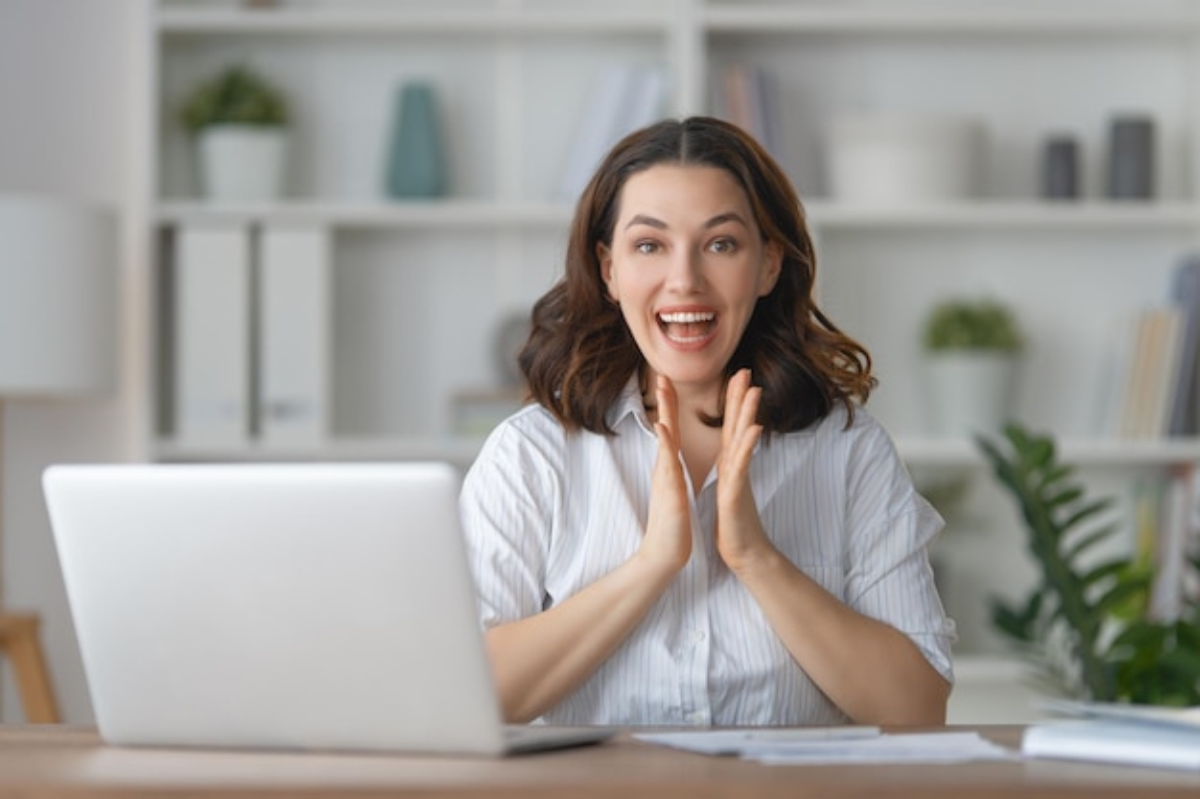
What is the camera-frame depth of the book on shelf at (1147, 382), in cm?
408.6
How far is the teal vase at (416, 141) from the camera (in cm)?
405.1
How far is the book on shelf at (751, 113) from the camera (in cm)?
405.9
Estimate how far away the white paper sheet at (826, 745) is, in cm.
142.4
